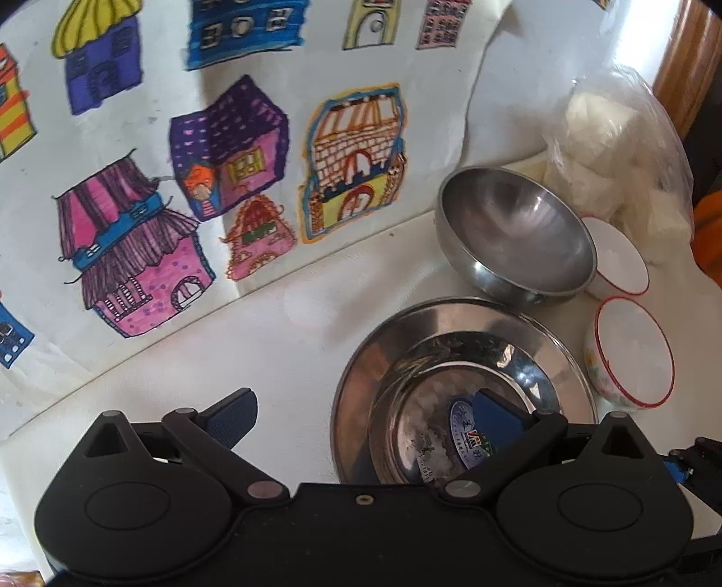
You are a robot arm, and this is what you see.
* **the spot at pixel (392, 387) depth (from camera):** 7 inches
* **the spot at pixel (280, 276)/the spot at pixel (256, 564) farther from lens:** the spot at pixel (280, 276)
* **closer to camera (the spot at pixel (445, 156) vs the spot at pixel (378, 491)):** the spot at pixel (378, 491)
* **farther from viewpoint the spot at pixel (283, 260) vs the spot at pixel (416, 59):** the spot at pixel (283, 260)
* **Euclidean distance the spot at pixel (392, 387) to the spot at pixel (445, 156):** 7 inches
